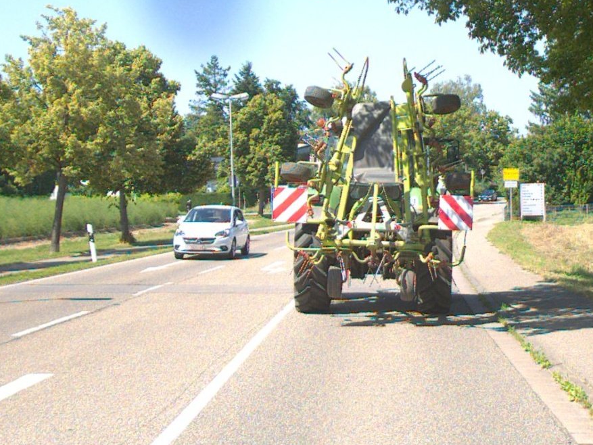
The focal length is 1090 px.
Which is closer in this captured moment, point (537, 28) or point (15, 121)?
point (537, 28)

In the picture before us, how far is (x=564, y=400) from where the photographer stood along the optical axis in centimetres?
869

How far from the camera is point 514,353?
11.5 metres

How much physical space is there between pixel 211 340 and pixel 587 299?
658 centimetres

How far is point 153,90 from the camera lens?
168 feet

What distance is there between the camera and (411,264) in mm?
14103

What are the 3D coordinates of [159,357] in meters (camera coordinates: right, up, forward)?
(-1.40, -1.32, 11.41)

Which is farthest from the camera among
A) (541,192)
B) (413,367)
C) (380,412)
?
(541,192)

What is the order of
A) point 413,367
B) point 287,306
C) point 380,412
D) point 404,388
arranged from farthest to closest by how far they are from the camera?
point 287,306 → point 413,367 → point 404,388 → point 380,412

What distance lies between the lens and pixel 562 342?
471 inches

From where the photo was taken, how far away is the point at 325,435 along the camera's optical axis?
7.40 m

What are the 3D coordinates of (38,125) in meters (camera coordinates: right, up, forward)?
(-9.48, 3.42, 41.33)

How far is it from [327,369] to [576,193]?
60424mm

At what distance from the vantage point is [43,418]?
27.0ft

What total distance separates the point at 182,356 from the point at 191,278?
41.2ft

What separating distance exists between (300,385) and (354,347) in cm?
255

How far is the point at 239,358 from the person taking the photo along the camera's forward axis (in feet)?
36.8

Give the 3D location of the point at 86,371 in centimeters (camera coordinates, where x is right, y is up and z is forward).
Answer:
(-195, -133, 1048)

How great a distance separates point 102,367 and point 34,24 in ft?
108

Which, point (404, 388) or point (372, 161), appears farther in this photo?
point (372, 161)

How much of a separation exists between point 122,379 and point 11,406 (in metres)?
1.41

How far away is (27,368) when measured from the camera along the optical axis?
10.7 meters

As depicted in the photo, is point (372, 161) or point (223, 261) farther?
point (223, 261)
